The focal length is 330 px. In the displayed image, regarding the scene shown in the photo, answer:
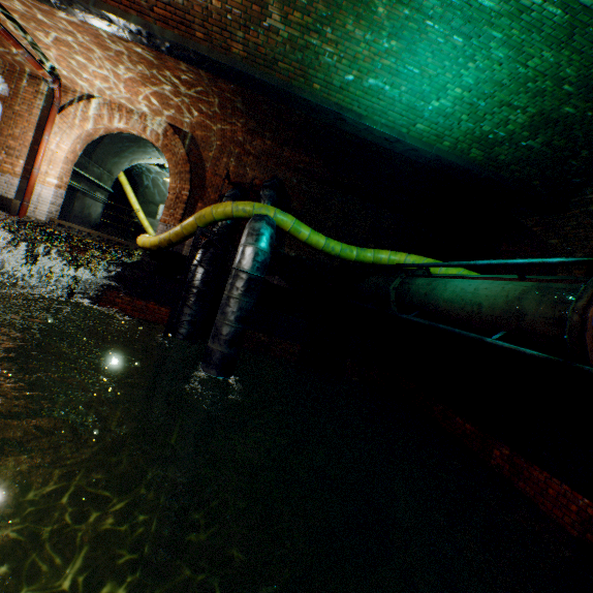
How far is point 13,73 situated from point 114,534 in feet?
41.5

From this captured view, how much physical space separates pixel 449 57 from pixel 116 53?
7444 millimetres

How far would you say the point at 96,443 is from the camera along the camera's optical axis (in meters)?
8.37

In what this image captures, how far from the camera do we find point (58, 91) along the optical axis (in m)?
9.49

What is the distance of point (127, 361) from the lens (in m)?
8.65

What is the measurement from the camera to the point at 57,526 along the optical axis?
21.3 ft

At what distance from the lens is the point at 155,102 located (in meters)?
9.51

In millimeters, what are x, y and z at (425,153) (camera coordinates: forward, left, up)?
(6882, -2677, 2993)

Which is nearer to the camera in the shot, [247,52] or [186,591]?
[247,52]

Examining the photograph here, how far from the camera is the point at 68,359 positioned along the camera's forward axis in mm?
8414

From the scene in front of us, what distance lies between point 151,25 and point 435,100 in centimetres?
514

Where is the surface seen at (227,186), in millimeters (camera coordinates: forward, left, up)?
(10860, 2277, 3647)

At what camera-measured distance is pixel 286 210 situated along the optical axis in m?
11.2

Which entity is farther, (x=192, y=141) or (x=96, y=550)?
(x=192, y=141)

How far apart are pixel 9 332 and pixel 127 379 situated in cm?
311

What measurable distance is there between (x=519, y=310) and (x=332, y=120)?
5043 mm

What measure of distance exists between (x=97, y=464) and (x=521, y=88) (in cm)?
1135

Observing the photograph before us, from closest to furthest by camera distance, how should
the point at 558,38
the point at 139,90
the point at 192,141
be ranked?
the point at 558,38
the point at 139,90
the point at 192,141

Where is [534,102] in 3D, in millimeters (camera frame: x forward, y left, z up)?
(5232, -3769, 3076)

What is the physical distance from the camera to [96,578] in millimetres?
5975

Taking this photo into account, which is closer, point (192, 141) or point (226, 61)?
point (226, 61)

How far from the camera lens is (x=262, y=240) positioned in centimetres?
613

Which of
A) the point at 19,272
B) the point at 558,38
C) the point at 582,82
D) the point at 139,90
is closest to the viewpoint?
the point at 558,38
